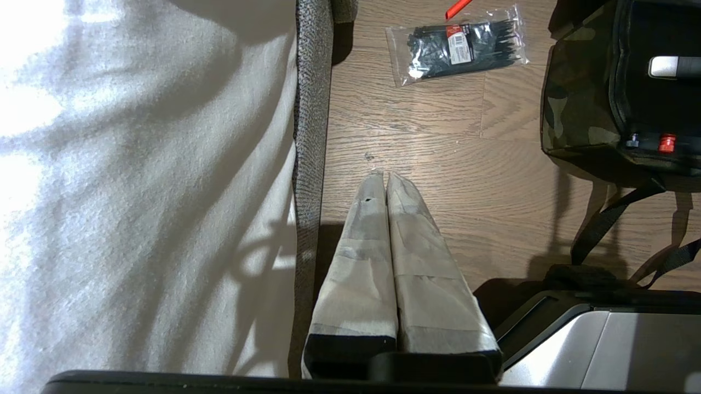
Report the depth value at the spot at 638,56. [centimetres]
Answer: 45 cm.
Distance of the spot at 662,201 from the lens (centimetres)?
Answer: The depth is 60 cm.
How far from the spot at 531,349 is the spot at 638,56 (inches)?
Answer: My estimate is 15 in.
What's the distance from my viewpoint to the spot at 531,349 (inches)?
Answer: Somewhere near 14 in.
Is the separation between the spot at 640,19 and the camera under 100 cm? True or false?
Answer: True
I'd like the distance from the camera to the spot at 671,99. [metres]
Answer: Its depth is about 0.45 m.
